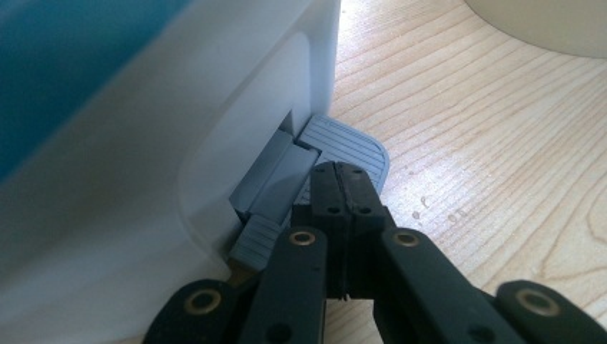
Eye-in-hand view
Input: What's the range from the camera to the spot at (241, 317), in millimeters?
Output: 59 millimeters
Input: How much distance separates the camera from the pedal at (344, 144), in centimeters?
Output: 12.8 centimeters
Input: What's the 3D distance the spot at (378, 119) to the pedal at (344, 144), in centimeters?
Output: 3.5 centimeters
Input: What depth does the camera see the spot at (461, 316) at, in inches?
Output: 1.9 inches
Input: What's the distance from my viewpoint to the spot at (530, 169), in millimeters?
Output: 134 millimeters
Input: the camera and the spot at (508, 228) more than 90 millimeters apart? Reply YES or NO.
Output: YES
